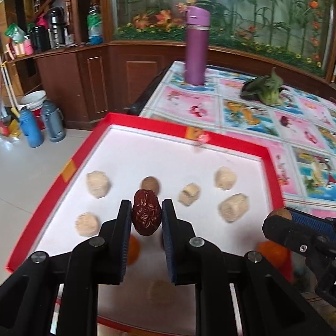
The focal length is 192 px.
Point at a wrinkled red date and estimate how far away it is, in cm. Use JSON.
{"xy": [146, 216], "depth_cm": 10.9}
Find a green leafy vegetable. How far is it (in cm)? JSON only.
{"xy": [265, 90], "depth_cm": 39.8}
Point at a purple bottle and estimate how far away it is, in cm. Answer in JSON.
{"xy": [196, 46], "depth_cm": 42.4}
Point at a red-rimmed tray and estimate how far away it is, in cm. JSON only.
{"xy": [178, 133], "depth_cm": 28.4}
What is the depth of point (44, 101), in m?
1.360
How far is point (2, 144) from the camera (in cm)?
153.7
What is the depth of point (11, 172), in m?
1.264
